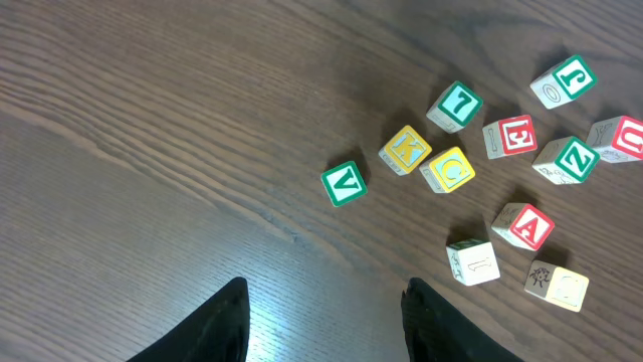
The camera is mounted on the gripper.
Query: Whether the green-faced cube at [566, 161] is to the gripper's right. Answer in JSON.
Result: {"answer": true}
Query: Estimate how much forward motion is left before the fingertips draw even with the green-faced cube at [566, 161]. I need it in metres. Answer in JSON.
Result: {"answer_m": 0.181}
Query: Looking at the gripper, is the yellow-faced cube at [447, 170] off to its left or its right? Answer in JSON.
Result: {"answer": "right"}
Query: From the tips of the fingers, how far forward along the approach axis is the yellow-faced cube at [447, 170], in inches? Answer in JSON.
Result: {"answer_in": 7.0}
